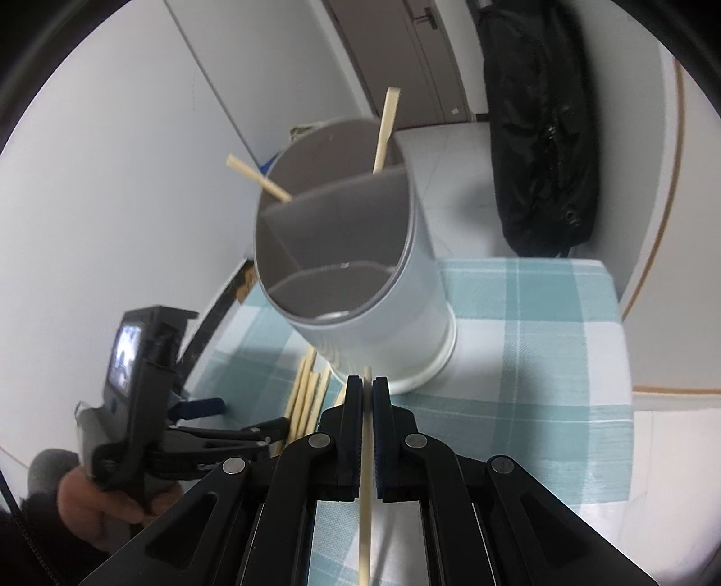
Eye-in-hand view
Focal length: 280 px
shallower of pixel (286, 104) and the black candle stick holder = No black candle stick holder in this image.
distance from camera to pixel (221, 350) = 312 mm.
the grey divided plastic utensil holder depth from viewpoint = 146 mm.
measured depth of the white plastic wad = No white plastic wad in view.
